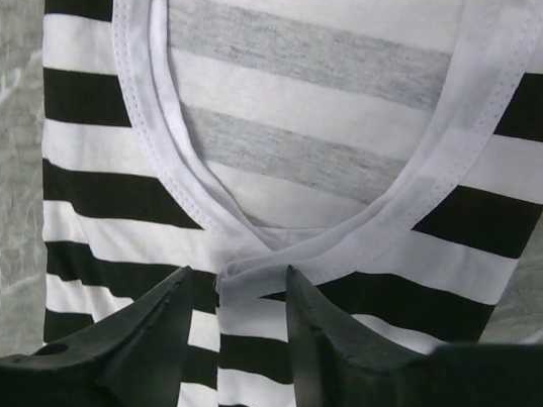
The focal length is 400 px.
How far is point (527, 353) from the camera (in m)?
0.033
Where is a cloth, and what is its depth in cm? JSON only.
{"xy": [325, 140], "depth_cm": 15.1}
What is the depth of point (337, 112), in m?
0.148
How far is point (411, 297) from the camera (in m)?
0.153
